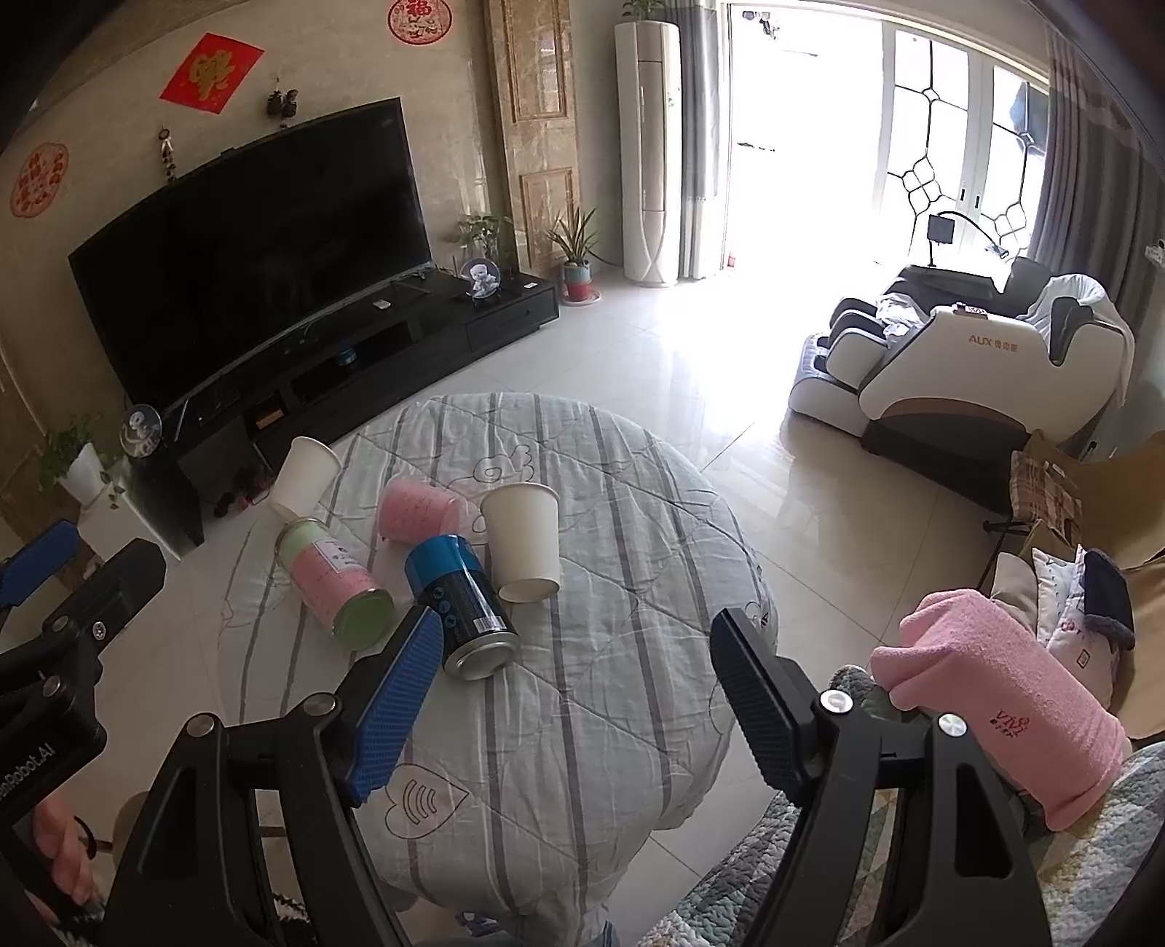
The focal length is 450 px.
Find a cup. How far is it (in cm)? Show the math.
Pixel: (519, 514)
Edge pixels: (518, 483), (522, 602)
Size in the image = √((522 − 518)² + (602 − 483)²) = 119 px
Physical size ≈ 10.1 cm
Depth = focal length × physical size / size in the image = 450 × 10.1 / 119 = 38.2 cm
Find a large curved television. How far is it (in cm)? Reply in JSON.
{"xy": [301, 221], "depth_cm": 122.6}
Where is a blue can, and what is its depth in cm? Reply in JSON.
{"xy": [446, 577], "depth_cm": 33.7}
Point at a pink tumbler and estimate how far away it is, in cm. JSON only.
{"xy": [419, 511], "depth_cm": 39.7}
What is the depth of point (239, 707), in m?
0.309
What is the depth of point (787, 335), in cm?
206.5
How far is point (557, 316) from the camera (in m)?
2.165
